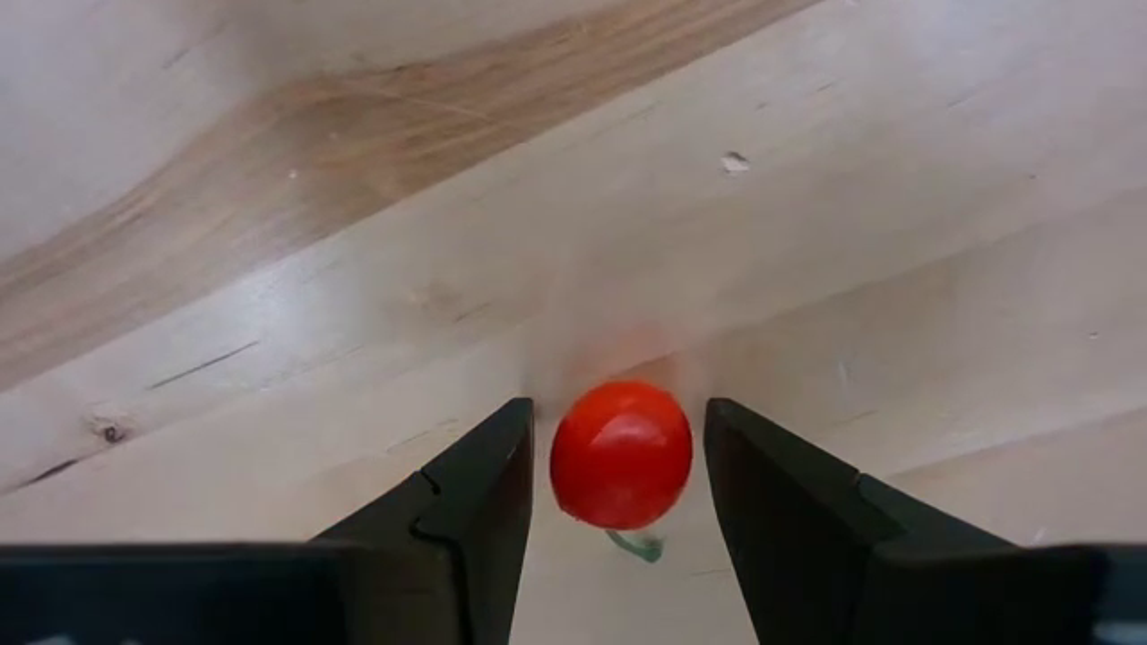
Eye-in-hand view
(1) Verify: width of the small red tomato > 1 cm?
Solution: yes
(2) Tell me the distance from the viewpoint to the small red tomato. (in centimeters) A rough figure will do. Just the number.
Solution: 9
